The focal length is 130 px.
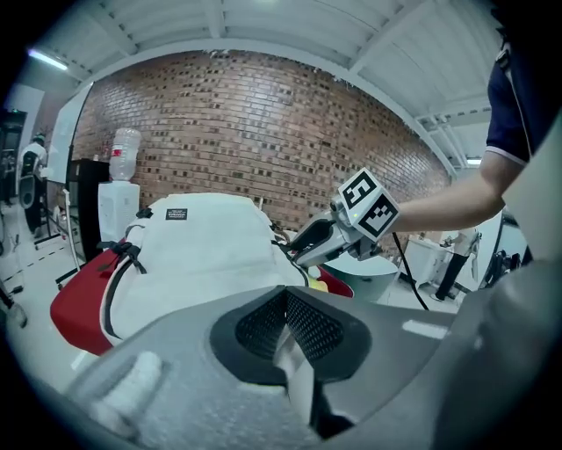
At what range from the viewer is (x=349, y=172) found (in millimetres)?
1232

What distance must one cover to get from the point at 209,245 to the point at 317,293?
211 millimetres

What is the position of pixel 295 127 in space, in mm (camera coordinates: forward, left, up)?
(1050, -120, 837)

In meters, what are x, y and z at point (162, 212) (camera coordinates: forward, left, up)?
(0.219, 0.248, 0.018)

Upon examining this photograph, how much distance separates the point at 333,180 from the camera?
122.0 centimetres

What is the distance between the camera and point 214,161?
1.000m

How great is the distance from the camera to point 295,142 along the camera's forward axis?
1.082m

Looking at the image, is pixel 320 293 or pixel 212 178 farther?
pixel 212 178

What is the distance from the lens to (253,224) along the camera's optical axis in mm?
310

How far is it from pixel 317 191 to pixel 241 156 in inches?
29.69

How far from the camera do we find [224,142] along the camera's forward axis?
38.54 inches

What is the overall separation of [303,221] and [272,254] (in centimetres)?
102.4

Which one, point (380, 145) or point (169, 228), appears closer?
point (169, 228)

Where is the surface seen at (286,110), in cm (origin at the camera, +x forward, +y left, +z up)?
(99.8, -4.1, 100.2)

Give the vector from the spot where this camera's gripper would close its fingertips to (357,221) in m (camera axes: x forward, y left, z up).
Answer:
(0.051, -0.092, 0.052)

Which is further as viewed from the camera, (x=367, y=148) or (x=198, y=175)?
(x=367, y=148)

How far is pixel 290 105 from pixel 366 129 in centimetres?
88.0

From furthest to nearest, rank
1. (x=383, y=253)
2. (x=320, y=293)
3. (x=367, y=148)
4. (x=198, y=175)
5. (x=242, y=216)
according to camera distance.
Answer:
(x=383, y=253)
(x=367, y=148)
(x=198, y=175)
(x=242, y=216)
(x=320, y=293)

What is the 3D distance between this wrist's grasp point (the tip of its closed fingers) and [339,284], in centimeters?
27.9

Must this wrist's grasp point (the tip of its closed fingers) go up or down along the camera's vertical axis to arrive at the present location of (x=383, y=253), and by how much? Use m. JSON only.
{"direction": "down", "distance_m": 0.404}

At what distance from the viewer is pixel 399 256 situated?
166.1 centimetres

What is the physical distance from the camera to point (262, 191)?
1132 millimetres

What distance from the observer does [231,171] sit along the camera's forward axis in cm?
104.7

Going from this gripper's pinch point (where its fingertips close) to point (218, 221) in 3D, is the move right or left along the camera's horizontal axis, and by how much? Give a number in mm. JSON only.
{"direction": "left", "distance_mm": 147}

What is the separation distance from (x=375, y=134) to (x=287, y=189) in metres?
1.248

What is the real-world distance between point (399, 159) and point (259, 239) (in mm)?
2063

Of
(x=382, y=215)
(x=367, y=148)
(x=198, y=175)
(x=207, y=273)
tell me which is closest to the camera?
(x=382, y=215)
